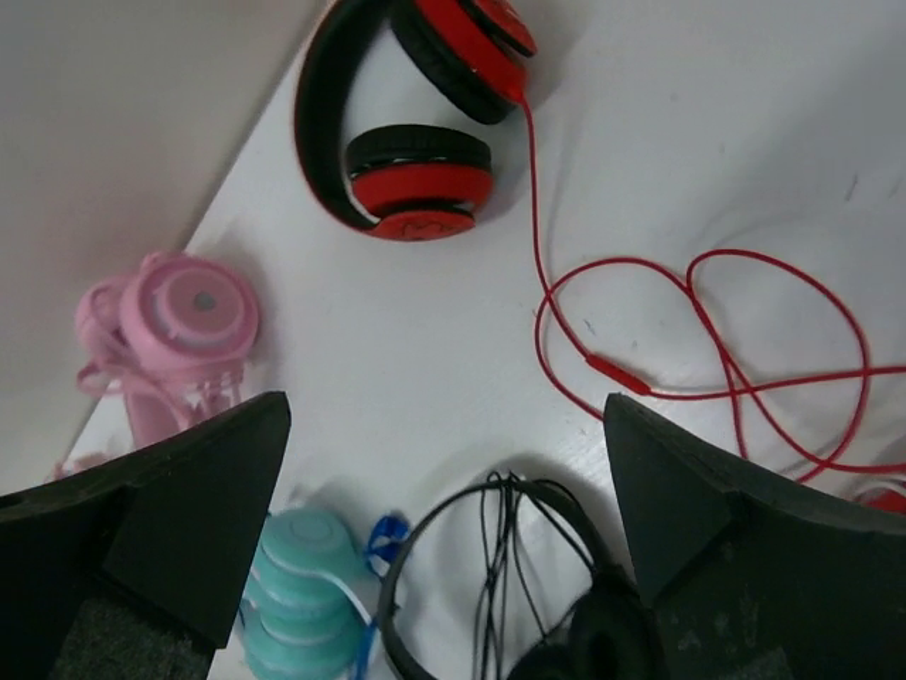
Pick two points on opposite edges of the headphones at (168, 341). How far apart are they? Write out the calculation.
Physical size ≈ 17.3 cm
Edges: (78, 387), (255, 298)
Size in the image = sqrt((255 - 78)^2 + (387 - 298)^2) = 198 px
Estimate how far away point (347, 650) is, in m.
0.42
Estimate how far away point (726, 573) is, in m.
0.08
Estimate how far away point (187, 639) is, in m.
0.10
